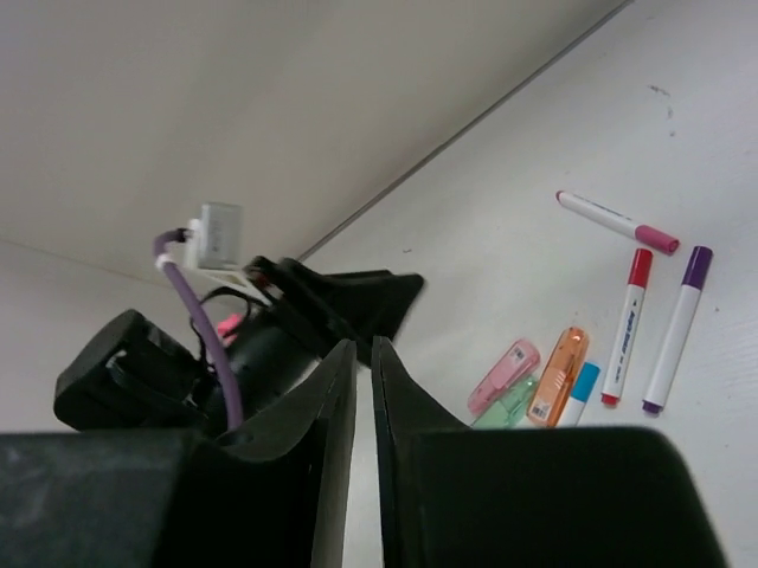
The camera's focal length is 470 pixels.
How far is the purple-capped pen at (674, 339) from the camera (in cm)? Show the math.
Real size: about 12.2 cm
Opposite edges: (650, 411), (705, 247)
Size in the image = sqrt((705 - 650)^2 + (411 - 247)^2) = 173 px
Distance from the camera = focal length * real size / size in the image = 470 * 12.2 / 173 = 33.1 cm
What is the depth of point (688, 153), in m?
0.362
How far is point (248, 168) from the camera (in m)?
0.695
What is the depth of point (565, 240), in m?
0.425
